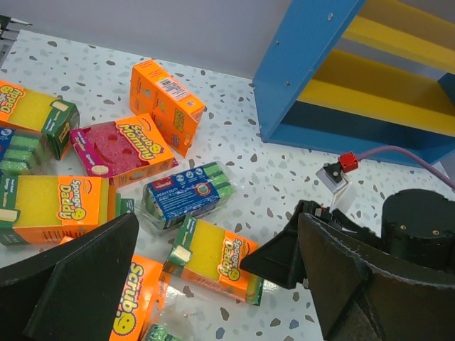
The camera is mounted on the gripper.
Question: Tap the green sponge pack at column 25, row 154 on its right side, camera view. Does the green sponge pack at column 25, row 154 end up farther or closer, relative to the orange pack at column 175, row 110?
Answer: farther

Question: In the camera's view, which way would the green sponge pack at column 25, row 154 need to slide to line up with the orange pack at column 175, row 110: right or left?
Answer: right

